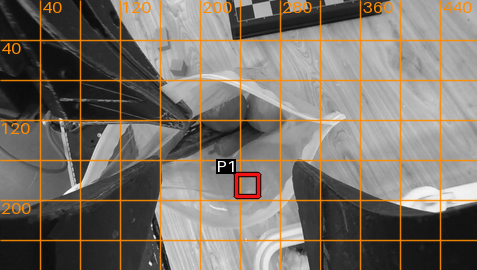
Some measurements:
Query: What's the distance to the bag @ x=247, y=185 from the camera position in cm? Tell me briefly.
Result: The bag @ x=247, y=185 appears at a camera distance of 41.6 cm.
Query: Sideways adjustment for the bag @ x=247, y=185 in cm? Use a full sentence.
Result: In the left-right direction, the bag @ x=247, y=185 is displaced from the claw by 2.6 cm to the right.
